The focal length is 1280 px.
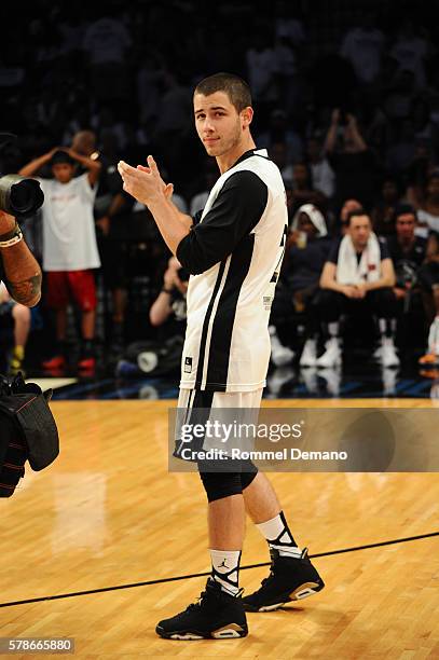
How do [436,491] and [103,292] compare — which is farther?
[103,292]

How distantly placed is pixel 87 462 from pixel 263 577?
2457mm

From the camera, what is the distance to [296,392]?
9664 mm

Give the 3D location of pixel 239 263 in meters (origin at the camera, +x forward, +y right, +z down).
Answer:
(4.33, 0.07, -0.22)

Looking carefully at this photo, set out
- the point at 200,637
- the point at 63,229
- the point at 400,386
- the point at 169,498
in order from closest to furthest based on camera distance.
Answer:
the point at 200,637, the point at 169,498, the point at 400,386, the point at 63,229

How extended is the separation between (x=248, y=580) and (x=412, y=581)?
24.8 inches

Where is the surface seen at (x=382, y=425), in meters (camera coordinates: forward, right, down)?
(8.39, 1.07, 0.63)

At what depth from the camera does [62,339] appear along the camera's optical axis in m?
12.2

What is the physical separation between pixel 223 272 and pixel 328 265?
22.5ft

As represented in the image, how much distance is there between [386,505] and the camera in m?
6.18

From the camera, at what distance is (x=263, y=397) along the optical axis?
9.38m

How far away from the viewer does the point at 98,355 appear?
11867 millimetres

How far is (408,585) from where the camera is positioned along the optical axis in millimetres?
4836

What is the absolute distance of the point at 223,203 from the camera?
4.24 meters

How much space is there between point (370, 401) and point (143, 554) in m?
3.95

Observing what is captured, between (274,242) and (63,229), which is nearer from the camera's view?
(274,242)

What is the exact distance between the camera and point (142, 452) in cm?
756

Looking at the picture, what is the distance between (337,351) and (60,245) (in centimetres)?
272

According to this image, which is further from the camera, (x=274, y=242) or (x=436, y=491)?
(x=436, y=491)

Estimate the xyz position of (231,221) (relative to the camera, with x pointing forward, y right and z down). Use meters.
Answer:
(4.21, 0.04, -0.36)

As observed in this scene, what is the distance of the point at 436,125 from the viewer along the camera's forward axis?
44.8ft

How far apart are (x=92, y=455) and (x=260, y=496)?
9.97 feet

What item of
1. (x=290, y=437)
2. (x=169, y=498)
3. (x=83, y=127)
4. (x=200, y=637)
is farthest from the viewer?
(x=83, y=127)
